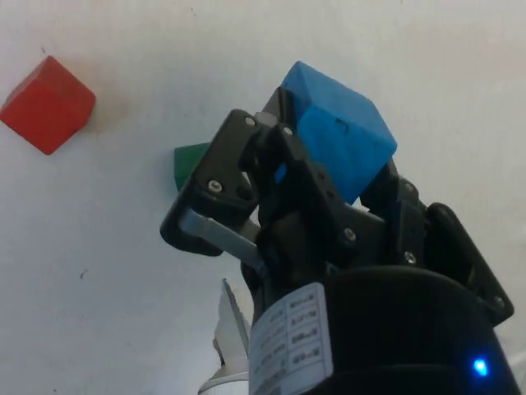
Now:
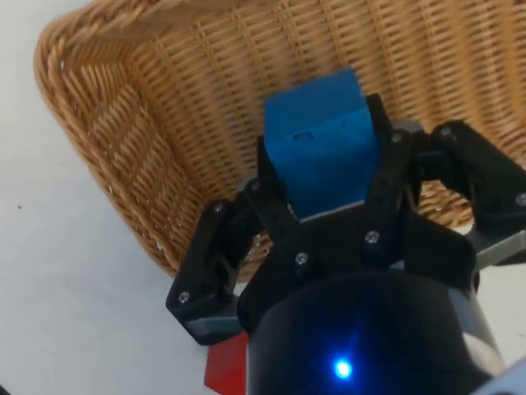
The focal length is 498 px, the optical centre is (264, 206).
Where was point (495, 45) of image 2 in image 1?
out of view
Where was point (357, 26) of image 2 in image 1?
out of view
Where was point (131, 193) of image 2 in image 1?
out of view
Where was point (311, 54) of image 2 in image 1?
out of view
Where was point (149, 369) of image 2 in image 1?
out of view
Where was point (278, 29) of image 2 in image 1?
out of view
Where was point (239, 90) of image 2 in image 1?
out of view
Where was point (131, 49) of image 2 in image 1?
out of view
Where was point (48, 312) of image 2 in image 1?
out of view
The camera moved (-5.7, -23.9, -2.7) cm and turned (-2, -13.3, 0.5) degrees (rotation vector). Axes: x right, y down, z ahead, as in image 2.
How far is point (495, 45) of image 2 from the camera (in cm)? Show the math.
Same point in image 1: out of view, so can't triangulate
Estimated depth ≈ 28.9 cm
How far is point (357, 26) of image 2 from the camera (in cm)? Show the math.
Same point in image 1: out of view, so can't triangulate
Estimated depth ≈ 28.6 cm
